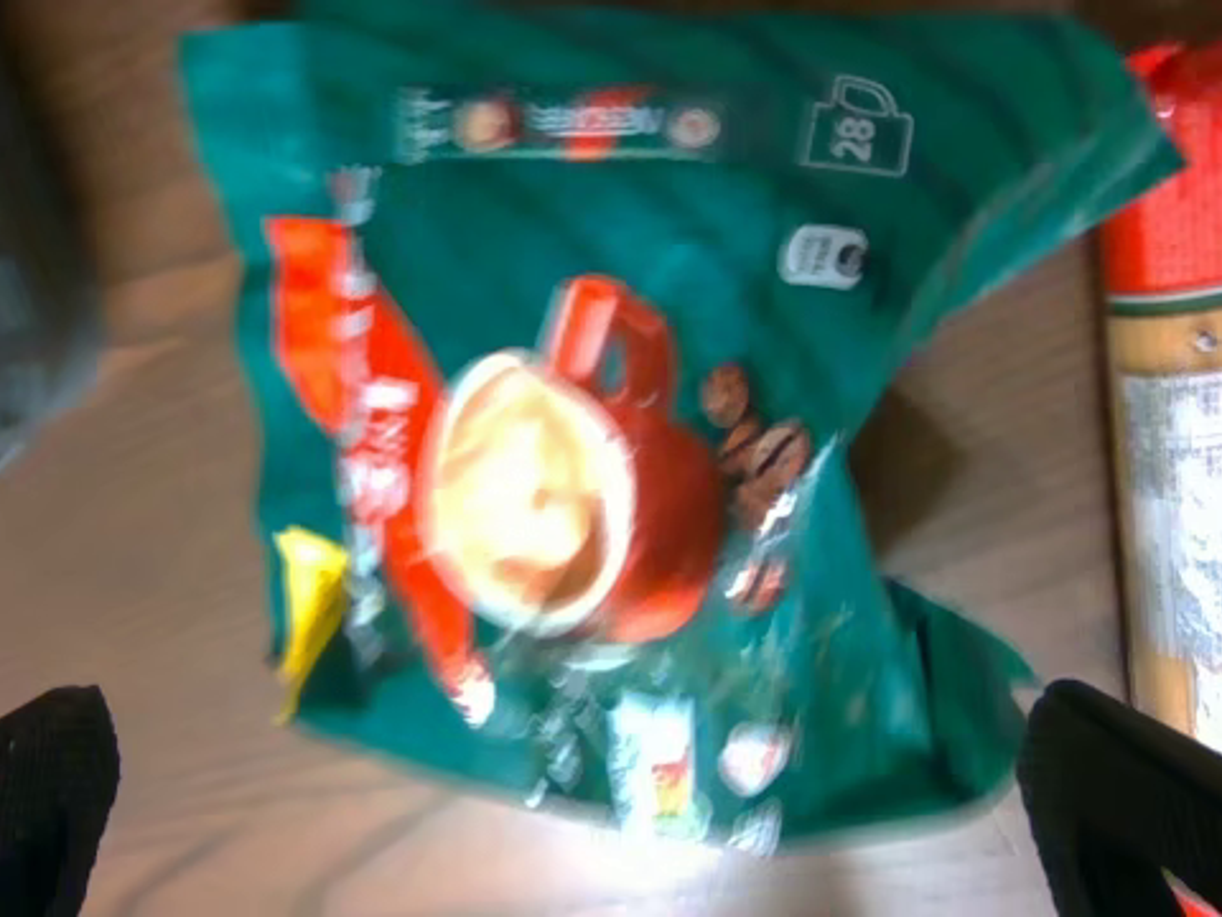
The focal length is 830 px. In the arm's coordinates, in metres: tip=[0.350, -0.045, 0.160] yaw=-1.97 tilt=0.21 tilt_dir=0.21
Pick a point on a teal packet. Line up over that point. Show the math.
Teal packet: pixel (617, 227)
Spot straight below the gripper: (621, 553)
Offset right in the image ≈ -0.002 m
Offset up in the image ≈ 0.060 m
Image right, in the arm's axes = (cos(yaw), sin(yaw)) = (cos(-1.97), sin(-1.97)) = (-0.389, -0.921)
Image up, in the arm's axes = (-sin(yaw), cos(yaw)) = (0.921, -0.389)
Move = offset right * image right + offset up * image up = -0.002 * (-0.389, -0.921) + 0.060 * (0.921, -0.389) = (0.056, -0.021) m
Target = tip + move = (0.350, -0.045) + (0.056, -0.021) = (0.406, -0.066) m
Distance to move = sqrt(0.056^2 + (-0.021)^2) = 0.060 m
Lined up before moving (within 0.02 m)? 0.060 >= 0.02, so no
